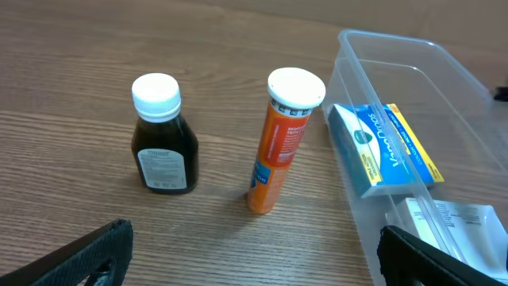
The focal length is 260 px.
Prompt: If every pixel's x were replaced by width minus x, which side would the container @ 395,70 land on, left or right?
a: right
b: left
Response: b

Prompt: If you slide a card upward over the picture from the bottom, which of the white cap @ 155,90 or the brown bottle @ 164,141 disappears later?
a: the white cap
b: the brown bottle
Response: a

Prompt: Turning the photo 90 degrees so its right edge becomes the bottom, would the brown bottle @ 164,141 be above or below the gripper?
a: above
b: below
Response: a

